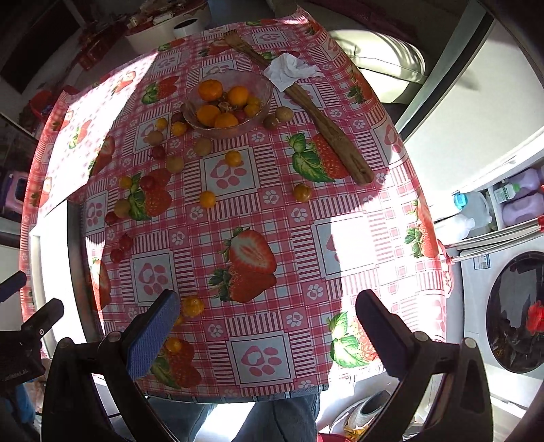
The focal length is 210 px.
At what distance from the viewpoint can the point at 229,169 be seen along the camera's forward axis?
26.7 cm

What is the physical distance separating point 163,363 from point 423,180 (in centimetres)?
100.1

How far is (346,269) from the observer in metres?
0.24

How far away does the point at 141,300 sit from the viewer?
0.24 meters

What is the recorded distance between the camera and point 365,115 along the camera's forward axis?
25.8 centimetres

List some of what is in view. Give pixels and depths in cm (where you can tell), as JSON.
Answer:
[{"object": "washing machine", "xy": [510, 312]}, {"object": "long wooden spatula", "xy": [323, 125], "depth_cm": 26.4}, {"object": "crumpled white tissue", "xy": [289, 71], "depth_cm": 26.5}, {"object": "glass bowl", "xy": [265, 98]}, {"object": "sofa", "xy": [380, 57]}]

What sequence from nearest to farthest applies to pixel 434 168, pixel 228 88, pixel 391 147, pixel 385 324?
pixel 385 324
pixel 391 147
pixel 228 88
pixel 434 168

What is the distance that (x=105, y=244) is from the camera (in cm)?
26.0

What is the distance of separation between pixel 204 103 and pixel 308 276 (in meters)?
0.29

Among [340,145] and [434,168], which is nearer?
[340,145]

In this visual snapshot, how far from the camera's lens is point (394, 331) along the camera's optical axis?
6.6cm

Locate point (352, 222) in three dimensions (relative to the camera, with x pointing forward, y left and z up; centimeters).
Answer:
(24.6, -10.6, 1.2)

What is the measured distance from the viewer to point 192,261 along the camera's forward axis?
24.8 centimetres

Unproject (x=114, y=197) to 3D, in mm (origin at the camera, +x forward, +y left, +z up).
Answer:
(273, 250, 57)

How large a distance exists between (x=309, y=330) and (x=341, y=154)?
0.23 m

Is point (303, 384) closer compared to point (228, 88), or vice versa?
point (303, 384)

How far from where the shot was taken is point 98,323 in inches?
9.32

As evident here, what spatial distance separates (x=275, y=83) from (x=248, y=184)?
7.23 inches
